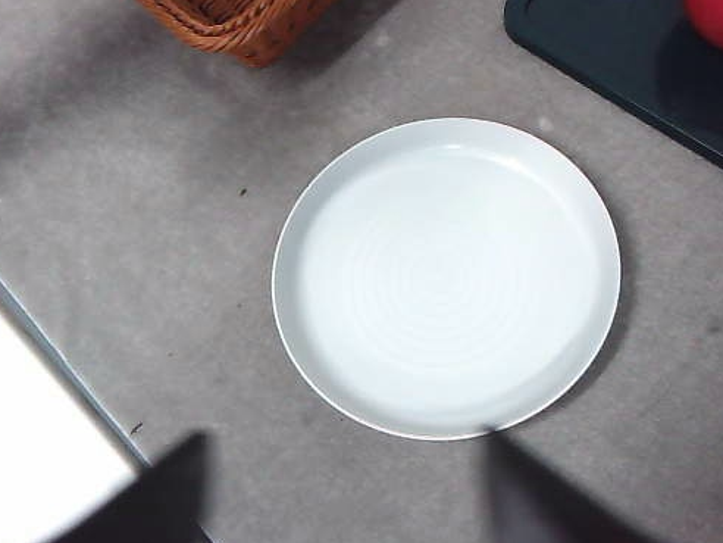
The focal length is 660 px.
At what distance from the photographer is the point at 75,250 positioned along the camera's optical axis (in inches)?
17.12

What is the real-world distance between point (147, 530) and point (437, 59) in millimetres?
388

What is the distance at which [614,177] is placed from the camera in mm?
375

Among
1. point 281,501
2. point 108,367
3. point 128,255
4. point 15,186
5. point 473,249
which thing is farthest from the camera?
point 15,186

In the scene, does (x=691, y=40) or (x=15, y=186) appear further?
(x=15, y=186)

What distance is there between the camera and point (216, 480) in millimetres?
359

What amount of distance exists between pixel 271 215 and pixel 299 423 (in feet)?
0.43

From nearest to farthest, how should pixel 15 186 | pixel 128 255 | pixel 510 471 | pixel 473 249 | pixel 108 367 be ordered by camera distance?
pixel 510 471, pixel 473 249, pixel 108 367, pixel 128 255, pixel 15 186

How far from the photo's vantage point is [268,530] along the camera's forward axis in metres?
0.34

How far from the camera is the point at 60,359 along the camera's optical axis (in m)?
0.41

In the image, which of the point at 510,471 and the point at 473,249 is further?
the point at 473,249

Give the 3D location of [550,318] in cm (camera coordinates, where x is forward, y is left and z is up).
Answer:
(35.0, -9.9, -2.5)

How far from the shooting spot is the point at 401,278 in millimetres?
376

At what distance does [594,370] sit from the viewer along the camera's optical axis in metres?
0.34

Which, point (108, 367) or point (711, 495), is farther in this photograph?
point (108, 367)

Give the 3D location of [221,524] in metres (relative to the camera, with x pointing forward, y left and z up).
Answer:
(0.349, 0.075, -0.135)

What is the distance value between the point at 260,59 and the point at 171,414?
0.776 ft

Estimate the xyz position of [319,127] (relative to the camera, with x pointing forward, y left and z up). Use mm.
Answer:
(430, 27, 93)

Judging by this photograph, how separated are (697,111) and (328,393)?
0.836ft

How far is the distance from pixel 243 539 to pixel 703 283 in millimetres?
271

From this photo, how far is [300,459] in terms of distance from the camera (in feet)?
1.16

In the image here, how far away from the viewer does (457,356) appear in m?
0.35

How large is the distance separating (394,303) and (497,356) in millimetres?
63
